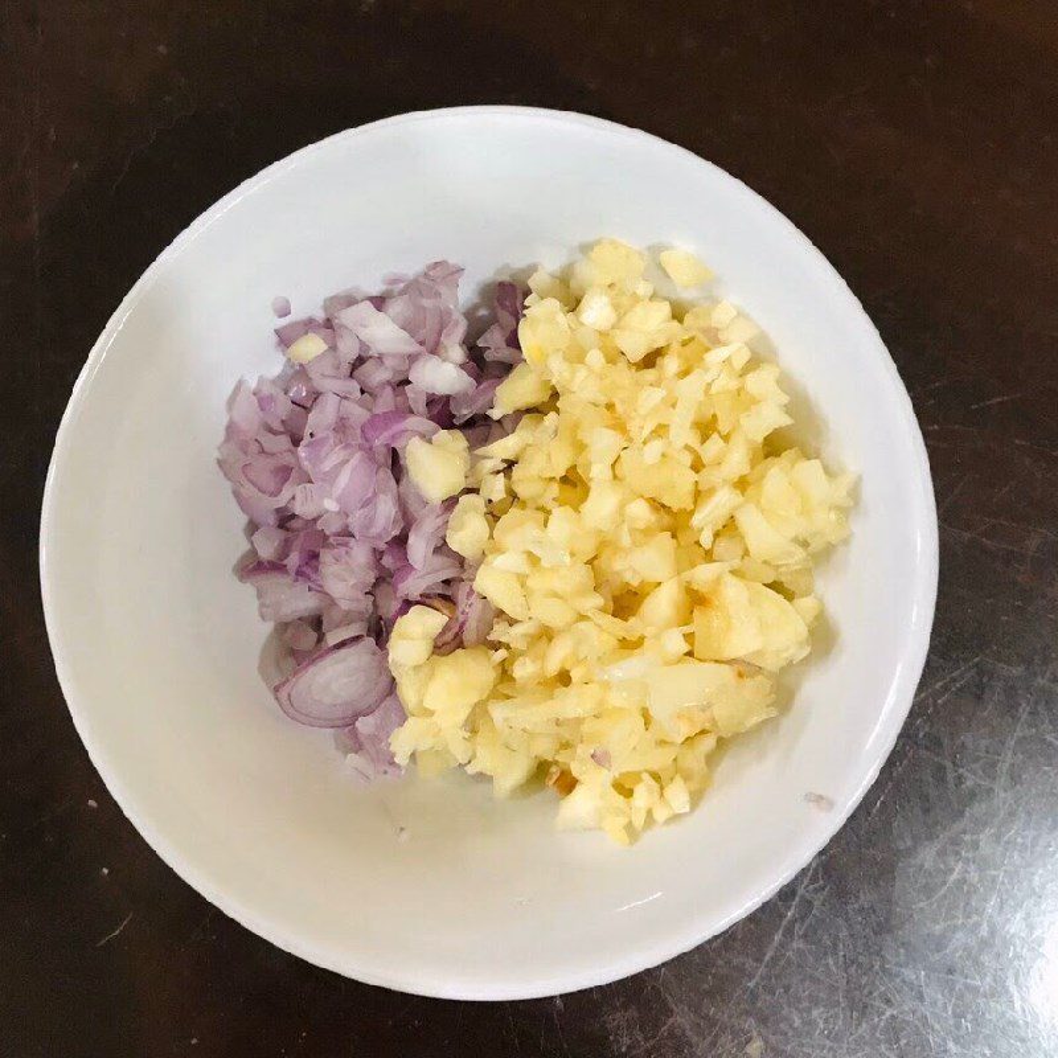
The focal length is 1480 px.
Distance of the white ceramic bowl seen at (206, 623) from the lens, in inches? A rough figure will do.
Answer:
9 inches
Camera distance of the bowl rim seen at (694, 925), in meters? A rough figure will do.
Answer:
0.20 meters
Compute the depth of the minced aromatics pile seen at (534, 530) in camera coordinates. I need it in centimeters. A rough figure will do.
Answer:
21 centimeters
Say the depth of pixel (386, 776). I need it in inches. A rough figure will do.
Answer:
9 inches
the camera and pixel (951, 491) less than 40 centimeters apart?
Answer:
yes
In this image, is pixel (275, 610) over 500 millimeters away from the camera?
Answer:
no
